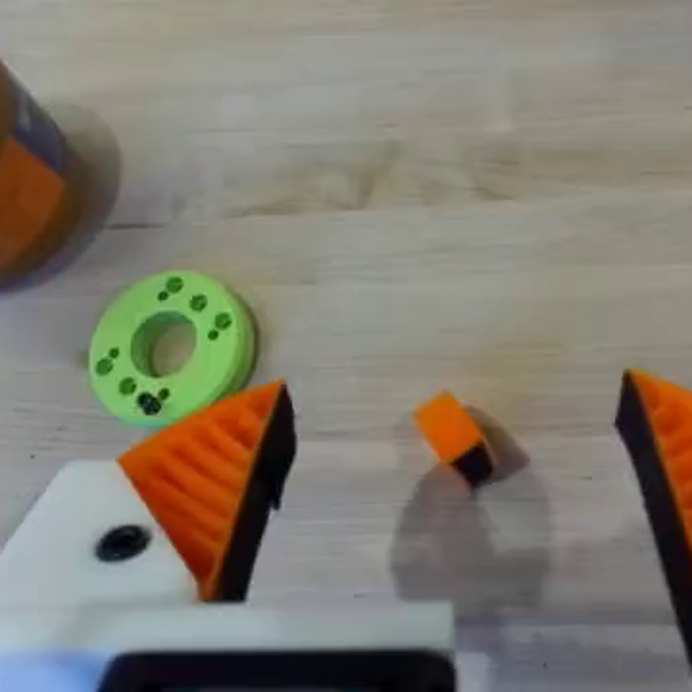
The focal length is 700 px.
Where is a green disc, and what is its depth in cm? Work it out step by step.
Pixel: (172, 298)
Opposite edges: (92, 384), (245, 307)
Size in the image = √((245 - 92)² + (384 - 307)²) = 171 px
True size ≈ 9.2 cm
Distance from the camera = focal length × true size / size in the image = 700 × 9.2 / 171 = 37.7 cm
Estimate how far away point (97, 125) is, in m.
0.46
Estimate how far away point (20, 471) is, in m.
0.39
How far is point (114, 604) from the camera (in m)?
0.10
